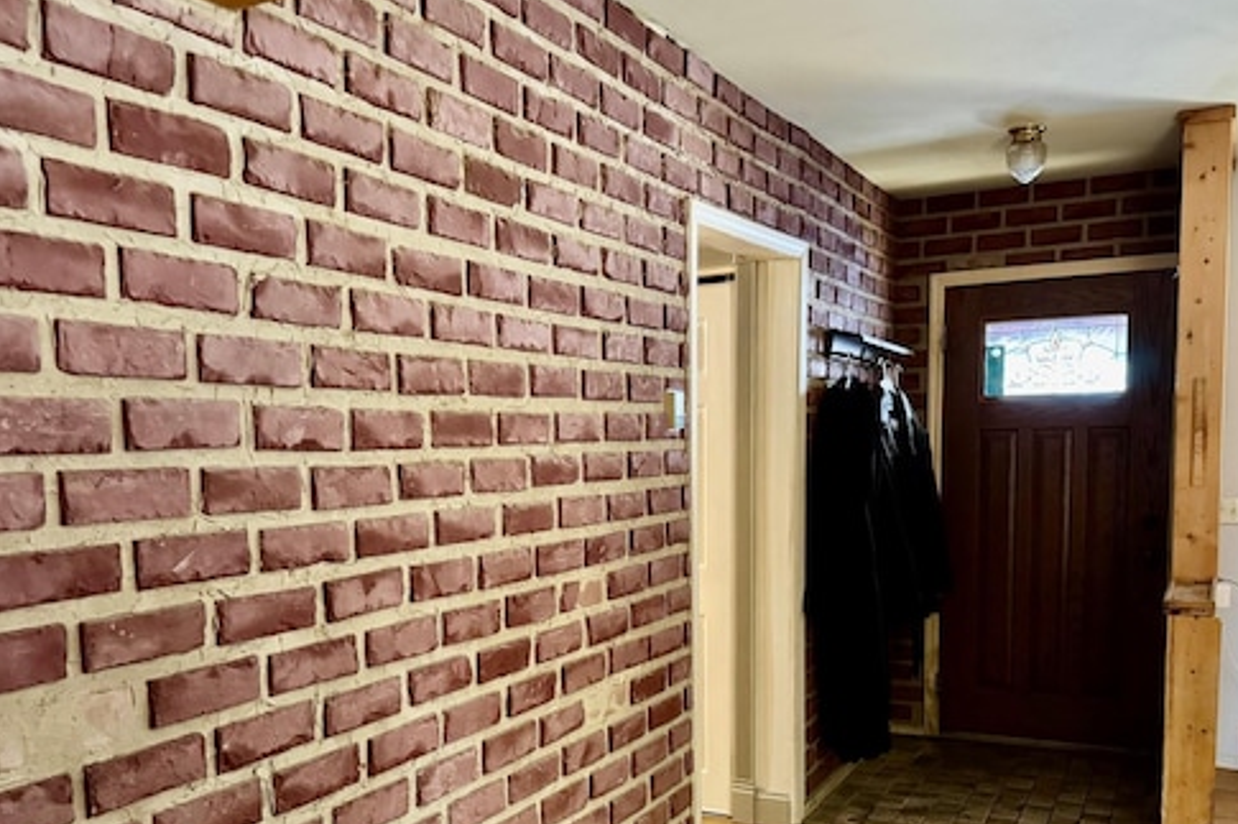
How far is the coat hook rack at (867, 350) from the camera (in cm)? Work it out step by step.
Edges: (820, 343), (914, 355)
Actual size ≈ 36.5 cm
Apparent size = √((914 − 820)² + (355 − 343)²) = 95 px
Focal length ≈ 1100 px
Depth = focal length × actual size ÷ apparent size = 1100 × 36.5 ÷ 95 = 422.6 cm
